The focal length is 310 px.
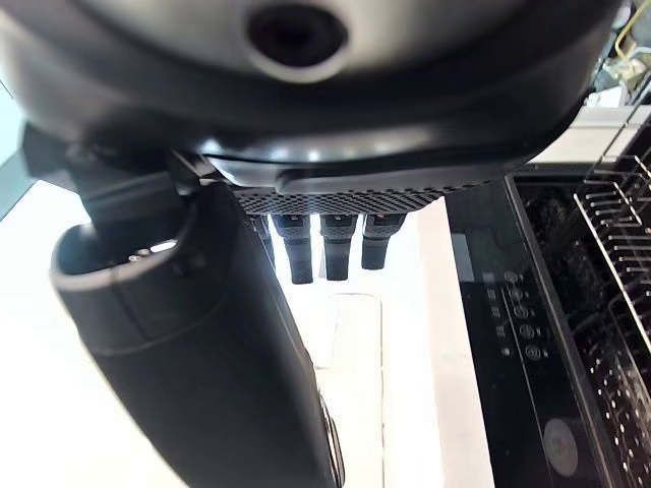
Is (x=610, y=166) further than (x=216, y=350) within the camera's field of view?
Yes

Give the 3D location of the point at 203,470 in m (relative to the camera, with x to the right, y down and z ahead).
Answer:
(-0.026, 0.047, 0.067)

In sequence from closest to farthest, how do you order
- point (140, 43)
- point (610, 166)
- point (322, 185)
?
1. point (140, 43)
2. point (322, 185)
3. point (610, 166)

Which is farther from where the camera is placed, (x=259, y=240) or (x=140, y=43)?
(x=259, y=240)

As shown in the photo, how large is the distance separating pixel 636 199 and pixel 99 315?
648 millimetres

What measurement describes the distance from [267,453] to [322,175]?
0.207ft

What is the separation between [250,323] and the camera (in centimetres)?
6.2

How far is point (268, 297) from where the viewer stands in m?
0.066

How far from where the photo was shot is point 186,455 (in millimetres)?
64

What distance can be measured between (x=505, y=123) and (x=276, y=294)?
0.056 metres

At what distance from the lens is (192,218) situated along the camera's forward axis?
0.056m

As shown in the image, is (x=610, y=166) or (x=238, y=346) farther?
(x=610, y=166)

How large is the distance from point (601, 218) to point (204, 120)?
1.919 feet

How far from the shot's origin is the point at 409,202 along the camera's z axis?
92 mm

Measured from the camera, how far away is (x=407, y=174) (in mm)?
61

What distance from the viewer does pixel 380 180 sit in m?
0.063

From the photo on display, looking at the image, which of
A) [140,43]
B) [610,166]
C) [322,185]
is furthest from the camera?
[610,166]

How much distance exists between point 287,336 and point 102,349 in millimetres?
35

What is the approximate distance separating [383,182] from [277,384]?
49 millimetres

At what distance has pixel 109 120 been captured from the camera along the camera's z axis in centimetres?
4.7

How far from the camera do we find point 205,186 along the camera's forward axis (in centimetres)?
6.0

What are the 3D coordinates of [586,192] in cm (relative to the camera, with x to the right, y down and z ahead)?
(40.2, -9.6, 47.1)

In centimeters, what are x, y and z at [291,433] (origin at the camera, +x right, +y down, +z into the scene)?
(-0.8, 4.2, 7.3)
